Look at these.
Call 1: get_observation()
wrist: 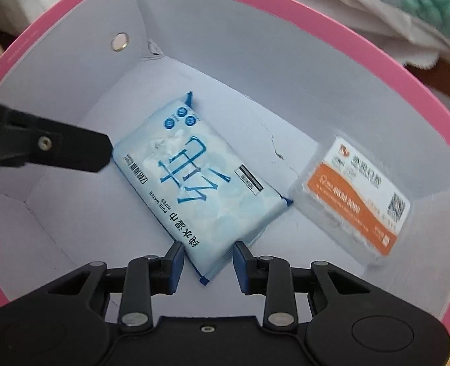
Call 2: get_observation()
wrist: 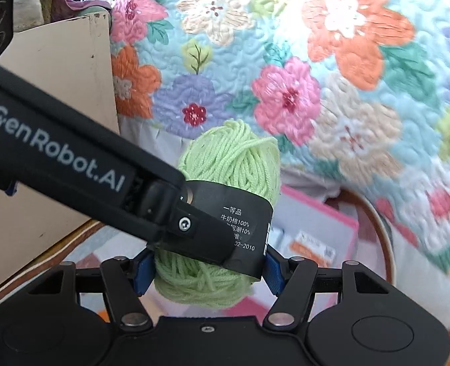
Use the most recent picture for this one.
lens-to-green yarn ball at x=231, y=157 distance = 0.13m
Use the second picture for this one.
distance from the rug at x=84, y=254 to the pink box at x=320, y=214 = 0.43m
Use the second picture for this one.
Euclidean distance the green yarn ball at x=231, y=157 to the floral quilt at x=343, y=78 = 0.24m
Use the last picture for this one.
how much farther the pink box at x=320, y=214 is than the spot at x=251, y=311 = 0.12m
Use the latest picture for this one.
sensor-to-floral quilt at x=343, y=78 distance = 0.27m
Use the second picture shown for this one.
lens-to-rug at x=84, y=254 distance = 0.39m
